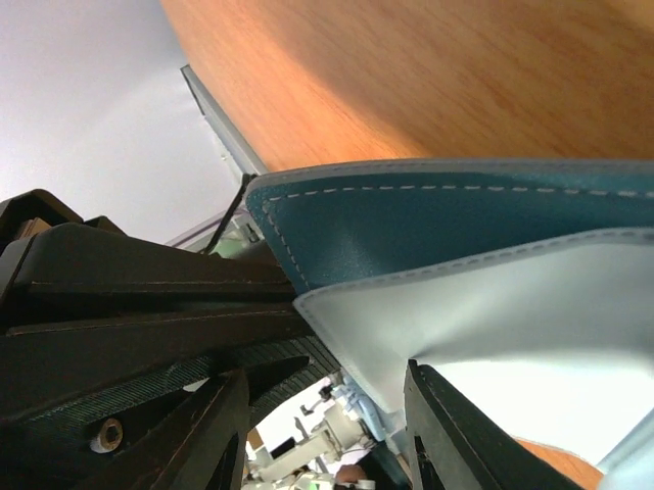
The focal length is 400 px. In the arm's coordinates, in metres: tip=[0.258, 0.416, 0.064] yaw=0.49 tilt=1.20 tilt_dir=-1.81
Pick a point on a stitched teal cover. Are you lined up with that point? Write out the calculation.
Stitched teal cover: at (337, 224)
Going straight down, the gripper lands at: (326, 384)
Offset right in the picture ≈ -0.021 m (measured in the arm's xy plane; from this camera angle, the point appears right of the landing spot)
Offset up in the picture ≈ 0.039 m
Picture right, in the arm's axes = (cos(yaw), sin(yaw)) = (cos(0.49), sin(0.49)) = (0.882, 0.471)
Picture up, in the arm's axes = (-sin(yaw), cos(yaw)) = (-0.471, 0.882)
Move = offset right × picture right + offset up × picture up = -0.021 × (0.882, 0.471) + 0.039 × (-0.471, 0.882) = (-0.037, 0.025) m
Goal = tip + move = (0.258, 0.416) + (-0.037, 0.025) = (0.221, 0.441) m
Distance to move = √((-0.037)² + 0.025²) = 0.045 m
Lined up (within 0.02 m)? 0.045 ≥ 0.02, so no
